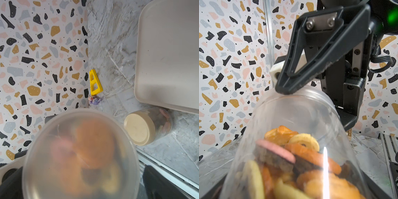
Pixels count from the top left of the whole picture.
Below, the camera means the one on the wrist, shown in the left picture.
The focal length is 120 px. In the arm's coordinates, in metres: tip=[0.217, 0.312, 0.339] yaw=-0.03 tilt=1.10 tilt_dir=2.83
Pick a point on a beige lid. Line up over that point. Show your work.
Beige lid: at (141, 128)
Going straight down, the gripper lands at: (87, 172)
Offset right in the picture ≈ -0.110 m (measured parallel to the ground, though from here the point appears right of the landing spot)
Offset up in the picture ≈ -0.045 m (measured parallel to the ground, though from here the point appears above the landing spot)
Picture right, in the arm's axes = (cos(yaw), sin(yaw)) = (cos(-0.03), sin(-0.03)) = (1.000, -0.030)
Picture up, in the arm's axes = (-sin(yaw), cos(yaw)) = (0.030, 1.000)
Move = offset right × picture right + offset up × picture up = -0.110 × (1.000, -0.030) + (-0.045) × (0.030, 1.000) = (-0.111, -0.042) m
Goal = tip + move = (0.217, 0.312) + (-0.111, -0.042) = (0.106, 0.270) m
Length of the move = √((-0.111)² + (-0.042)²) = 0.119 m
Lined up before moving (within 0.02 m)? 0.119 ≥ 0.02, so no
